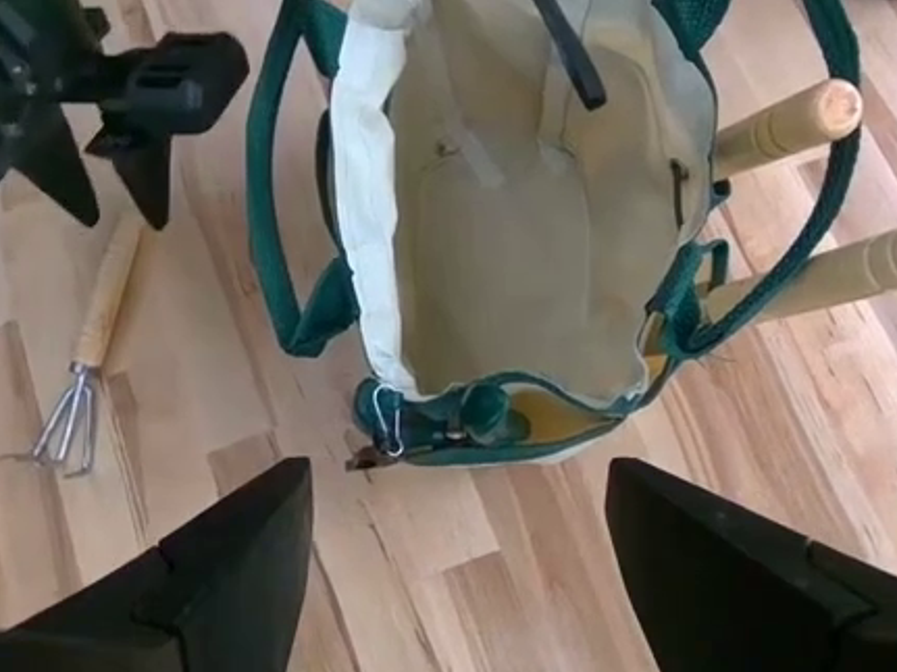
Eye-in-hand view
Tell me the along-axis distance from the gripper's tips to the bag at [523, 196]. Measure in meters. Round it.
0.29 meters forward.

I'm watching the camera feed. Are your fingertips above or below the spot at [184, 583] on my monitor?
The fingertips appear above the spot at [184, 583] in the picture.

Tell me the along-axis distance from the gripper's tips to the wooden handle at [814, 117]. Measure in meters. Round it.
0.11 meters forward.

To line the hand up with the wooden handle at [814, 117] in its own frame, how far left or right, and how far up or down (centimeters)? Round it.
Shift 10 centimeters right and 6 centimeters up.

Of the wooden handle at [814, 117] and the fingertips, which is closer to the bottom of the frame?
The fingertips are nearer the bottom of the frame than the wooden handle at [814, 117].

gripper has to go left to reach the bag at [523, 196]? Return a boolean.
false

